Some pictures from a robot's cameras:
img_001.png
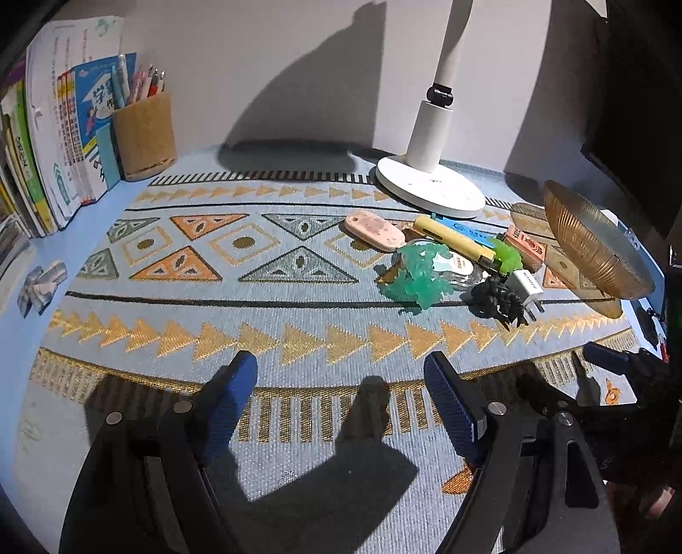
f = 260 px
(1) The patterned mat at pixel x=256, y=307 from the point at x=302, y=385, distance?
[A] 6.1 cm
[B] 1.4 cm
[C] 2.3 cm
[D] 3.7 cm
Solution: [A]
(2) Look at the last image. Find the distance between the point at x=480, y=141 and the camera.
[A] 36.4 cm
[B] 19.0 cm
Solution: [A]
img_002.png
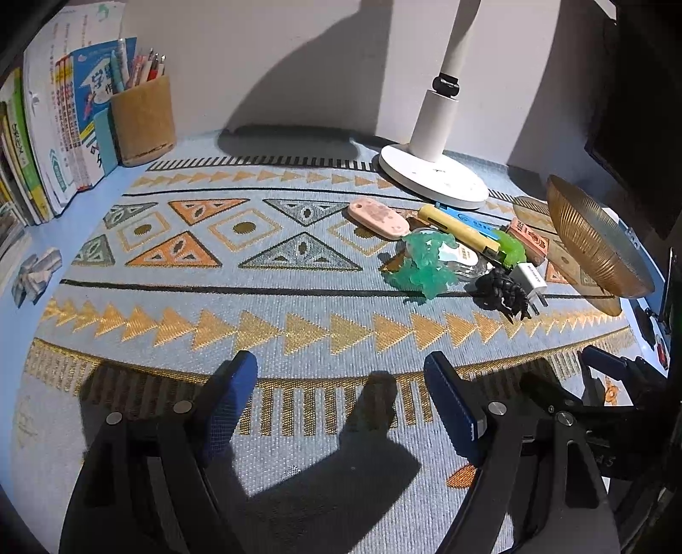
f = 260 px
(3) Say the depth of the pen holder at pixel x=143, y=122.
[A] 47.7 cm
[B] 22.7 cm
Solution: [B]
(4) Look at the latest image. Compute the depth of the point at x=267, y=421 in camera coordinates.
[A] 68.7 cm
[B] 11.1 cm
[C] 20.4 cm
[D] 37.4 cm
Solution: [B]
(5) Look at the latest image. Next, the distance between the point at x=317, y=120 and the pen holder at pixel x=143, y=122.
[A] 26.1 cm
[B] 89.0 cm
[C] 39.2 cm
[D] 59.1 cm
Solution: [A]
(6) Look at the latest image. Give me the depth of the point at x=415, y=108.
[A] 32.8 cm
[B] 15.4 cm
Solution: [A]
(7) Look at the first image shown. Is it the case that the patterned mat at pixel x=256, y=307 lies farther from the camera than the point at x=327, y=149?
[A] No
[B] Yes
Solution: [A]
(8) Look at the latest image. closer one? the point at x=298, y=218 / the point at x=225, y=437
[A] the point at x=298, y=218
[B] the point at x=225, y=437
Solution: [B]
